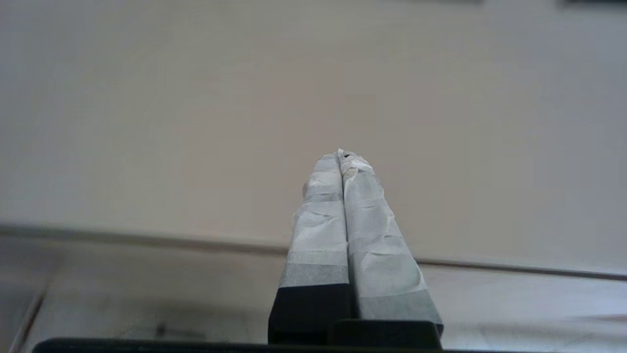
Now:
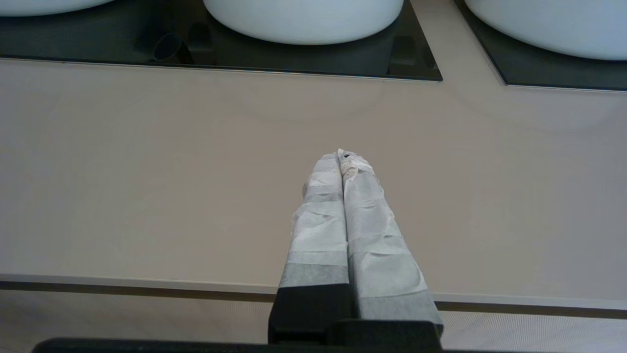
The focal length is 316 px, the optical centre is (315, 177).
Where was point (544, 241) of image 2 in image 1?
[584, 202]
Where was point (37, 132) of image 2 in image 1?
[11, 61]
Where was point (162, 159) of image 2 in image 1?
[155, 96]
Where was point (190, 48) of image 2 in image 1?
out of view
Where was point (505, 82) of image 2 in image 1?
[563, 4]
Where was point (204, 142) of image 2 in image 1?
[201, 77]
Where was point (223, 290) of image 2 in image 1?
[225, 245]
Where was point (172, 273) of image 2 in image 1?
[171, 226]
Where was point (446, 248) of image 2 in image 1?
[471, 206]
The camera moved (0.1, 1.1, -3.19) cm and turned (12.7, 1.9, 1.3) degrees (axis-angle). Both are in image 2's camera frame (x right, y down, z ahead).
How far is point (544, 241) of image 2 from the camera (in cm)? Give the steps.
In image 1: (584, 202)
Lens distortion: small
With the camera's turn undone = (584, 202) rotated by (-12.7, -1.9, -1.3) degrees = (578, 267)
Shift in x = 578 - 544 = 34 px
Pixels from centre = 578 - 315 = 263 px
Depth = (focal length * move right - pixels from centre * move ahead) / shift = (316 * 0.1 - 263 * (-3.19)) / 34 = (31.6 - (-838.97)) / 34 = 870.57 / 34 = 25.6 cm
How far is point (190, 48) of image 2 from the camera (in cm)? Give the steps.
In image 1: out of view, so can't triangulate
Depth ≈ 41.3 cm
